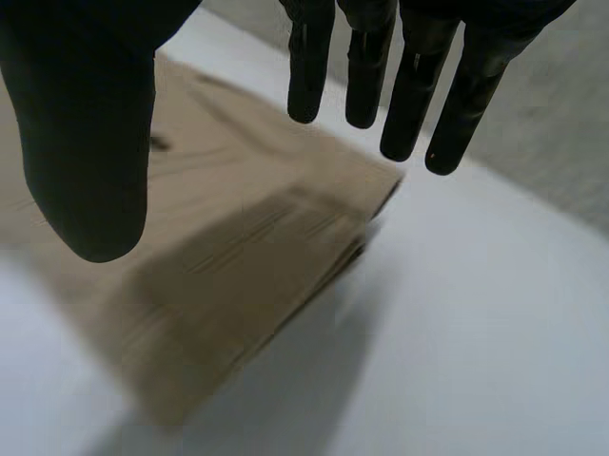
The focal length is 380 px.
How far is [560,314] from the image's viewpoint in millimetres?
346

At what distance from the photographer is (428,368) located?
234mm

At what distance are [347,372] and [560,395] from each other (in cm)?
17.7

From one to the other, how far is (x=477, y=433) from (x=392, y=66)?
0.572 meters

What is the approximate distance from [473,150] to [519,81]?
120mm

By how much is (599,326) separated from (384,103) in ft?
1.494

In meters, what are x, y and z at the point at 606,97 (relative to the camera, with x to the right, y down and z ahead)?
(0.434, -0.181, 0.527)

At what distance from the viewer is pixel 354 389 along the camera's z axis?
0.207 metres

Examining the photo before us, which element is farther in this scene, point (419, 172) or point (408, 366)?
point (419, 172)

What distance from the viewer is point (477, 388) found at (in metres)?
0.238

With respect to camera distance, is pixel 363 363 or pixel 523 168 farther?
pixel 523 168

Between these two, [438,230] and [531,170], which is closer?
[438,230]

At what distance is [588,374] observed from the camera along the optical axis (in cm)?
30.2

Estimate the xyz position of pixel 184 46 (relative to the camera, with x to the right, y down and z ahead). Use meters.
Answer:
(-0.178, -0.272, 0.566)

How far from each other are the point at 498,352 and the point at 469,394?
0.061 m

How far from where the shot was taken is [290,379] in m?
0.201

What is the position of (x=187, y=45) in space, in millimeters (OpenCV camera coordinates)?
(-175, -279, 576)

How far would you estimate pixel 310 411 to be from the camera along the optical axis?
0.629 ft

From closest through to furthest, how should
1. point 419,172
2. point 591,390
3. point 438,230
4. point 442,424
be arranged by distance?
1. point 442,424
2. point 591,390
3. point 438,230
4. point 419,172

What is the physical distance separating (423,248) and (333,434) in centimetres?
20.0

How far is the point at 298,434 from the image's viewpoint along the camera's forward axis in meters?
0.181

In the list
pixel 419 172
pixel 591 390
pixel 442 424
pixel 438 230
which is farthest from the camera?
pixel 419 172

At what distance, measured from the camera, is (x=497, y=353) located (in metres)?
0.273
